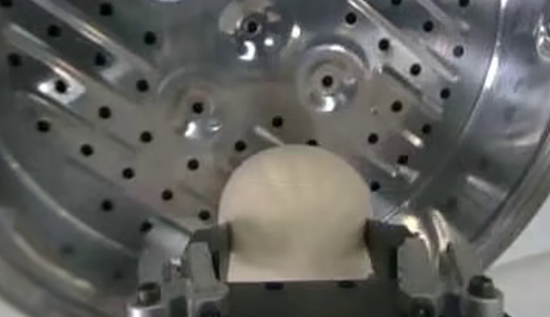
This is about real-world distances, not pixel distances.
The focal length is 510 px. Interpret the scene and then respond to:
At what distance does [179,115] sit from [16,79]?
0.266ft

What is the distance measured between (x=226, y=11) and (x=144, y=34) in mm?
43

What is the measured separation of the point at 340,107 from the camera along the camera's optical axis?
286 mm

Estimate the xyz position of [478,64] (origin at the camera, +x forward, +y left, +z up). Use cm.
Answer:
(28.6, -11.6, 5.4)

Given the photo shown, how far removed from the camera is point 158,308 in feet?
0.488

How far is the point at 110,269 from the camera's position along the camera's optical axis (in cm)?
26.7

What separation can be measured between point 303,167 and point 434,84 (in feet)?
0.335

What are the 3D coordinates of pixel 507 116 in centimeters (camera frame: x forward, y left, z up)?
(26.5, -12.3, 2.2)

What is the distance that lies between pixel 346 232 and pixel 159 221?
10.9 centimetres

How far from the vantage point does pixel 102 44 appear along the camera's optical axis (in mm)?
255

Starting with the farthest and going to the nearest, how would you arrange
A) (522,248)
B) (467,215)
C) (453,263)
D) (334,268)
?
(522,248) > (467,215) > (334,268) > (453,263)

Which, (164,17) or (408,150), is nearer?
(164,17)

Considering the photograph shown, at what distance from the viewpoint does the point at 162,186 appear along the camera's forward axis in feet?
0.907

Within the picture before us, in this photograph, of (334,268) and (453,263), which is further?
(334,268)

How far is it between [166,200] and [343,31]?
132 millimetres

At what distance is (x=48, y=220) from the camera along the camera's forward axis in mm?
261

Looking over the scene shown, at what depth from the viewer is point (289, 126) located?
284 millimetres

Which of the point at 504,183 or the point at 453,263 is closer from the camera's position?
the point at 453,263

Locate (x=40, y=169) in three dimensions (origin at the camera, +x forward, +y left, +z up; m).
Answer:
(0.260, 0.117, -0.005)

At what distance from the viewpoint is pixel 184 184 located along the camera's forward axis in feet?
0.916

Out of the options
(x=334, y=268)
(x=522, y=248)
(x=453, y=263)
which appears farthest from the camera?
(x=522, y=248)

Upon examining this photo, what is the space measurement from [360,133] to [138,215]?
5.16 inches

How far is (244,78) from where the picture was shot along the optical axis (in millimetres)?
271
